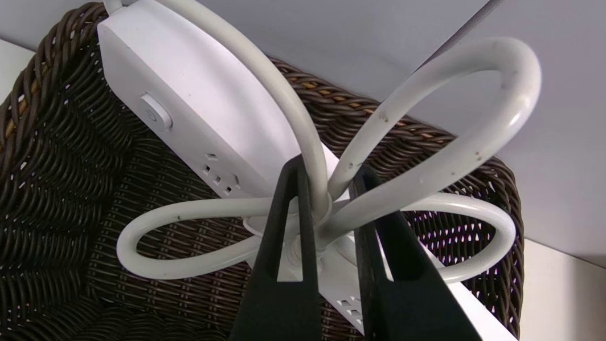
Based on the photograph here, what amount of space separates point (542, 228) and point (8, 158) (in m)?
0.411

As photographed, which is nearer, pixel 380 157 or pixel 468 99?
pixel 468 99

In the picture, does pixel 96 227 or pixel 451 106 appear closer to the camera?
pixel 451 106

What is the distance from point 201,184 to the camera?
0.283 metres

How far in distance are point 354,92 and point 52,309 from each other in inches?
8.55

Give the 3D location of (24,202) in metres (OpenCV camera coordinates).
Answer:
(-0.142, 0.016, 0.183)

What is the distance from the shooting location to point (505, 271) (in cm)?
22.5

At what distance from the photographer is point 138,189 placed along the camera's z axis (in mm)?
270

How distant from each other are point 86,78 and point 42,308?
0.425ft

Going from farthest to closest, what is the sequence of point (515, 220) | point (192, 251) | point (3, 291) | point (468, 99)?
1. point (192, 251)
2. point (515, 220)
3. point (468, 99)
4. point (3, 291)

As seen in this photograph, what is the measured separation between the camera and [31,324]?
7.05 inches

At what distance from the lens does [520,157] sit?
25.3cm

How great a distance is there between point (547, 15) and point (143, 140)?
0.850 feet

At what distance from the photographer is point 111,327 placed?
0.211 metres

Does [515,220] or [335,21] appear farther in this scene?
[515,220]

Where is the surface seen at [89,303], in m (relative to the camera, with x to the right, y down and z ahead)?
(-0.135, 0.084, 0.227)

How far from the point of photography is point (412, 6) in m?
0.170

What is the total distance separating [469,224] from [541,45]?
0.435ft

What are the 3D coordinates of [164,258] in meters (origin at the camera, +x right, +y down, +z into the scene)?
(-0.099, 0.062, 0.258)

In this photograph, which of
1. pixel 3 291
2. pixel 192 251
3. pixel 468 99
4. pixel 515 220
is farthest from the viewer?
pixel 192 251

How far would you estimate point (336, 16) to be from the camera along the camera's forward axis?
0.611 ft

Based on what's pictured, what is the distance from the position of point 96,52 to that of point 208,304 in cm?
17.8

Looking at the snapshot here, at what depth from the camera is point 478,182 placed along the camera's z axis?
0.253m
